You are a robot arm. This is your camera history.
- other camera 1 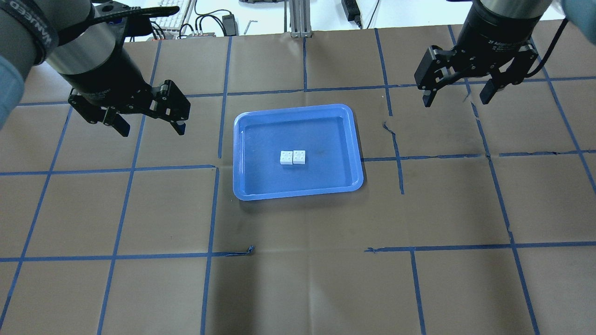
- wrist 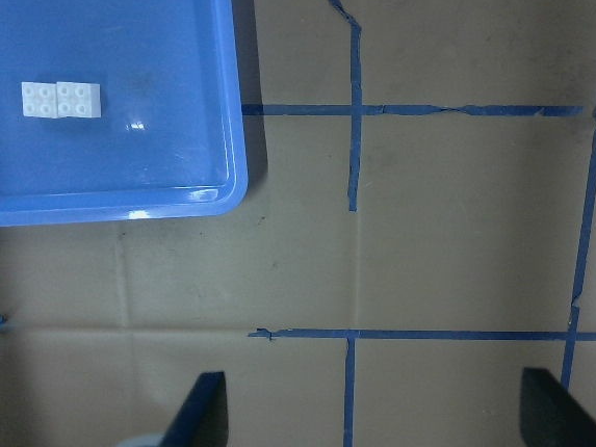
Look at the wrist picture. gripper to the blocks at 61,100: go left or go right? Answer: left
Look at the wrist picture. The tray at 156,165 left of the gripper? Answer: yes
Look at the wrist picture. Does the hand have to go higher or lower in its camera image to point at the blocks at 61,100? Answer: up
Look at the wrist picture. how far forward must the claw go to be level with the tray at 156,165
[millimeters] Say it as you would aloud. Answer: three hundred thirty-five millimetres
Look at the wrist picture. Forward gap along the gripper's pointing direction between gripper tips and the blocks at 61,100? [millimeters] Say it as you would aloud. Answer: three hundred nine millimetres
